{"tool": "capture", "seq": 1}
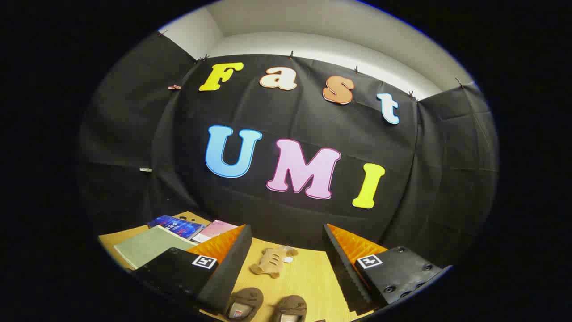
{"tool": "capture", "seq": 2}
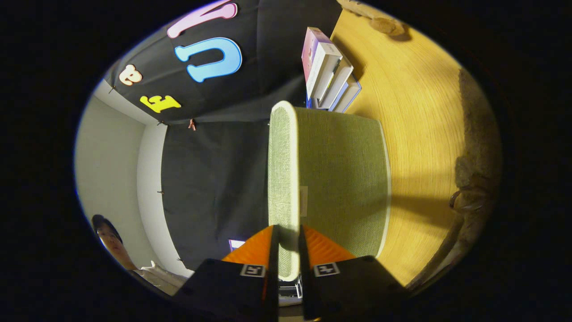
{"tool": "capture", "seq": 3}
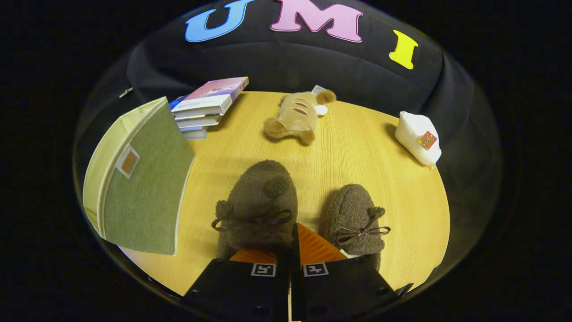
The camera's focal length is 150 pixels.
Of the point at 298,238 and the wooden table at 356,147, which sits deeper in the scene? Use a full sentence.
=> Looking at the point at 298,238 and the wooden table at 356,147, the one further back is the wooden table at 356,147.
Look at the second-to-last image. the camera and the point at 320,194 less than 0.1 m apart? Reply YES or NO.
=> NO
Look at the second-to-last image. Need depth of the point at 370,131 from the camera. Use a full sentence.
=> In camera coordinates, the point at 370,131 has a depth of 0.189 m.
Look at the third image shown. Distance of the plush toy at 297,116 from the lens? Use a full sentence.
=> In camera coordinates, the plush toy at 297,116 has a depth of 0.308 m.
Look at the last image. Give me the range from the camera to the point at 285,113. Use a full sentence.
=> The point at 285,113 sits 0.313 m from the camera.
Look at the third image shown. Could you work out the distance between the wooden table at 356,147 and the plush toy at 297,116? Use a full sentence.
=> A straight line from the wooden table at 356,147 to the plush toy at 297,116 would be 0.173 m long.
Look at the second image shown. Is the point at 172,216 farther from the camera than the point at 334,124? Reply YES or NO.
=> YES
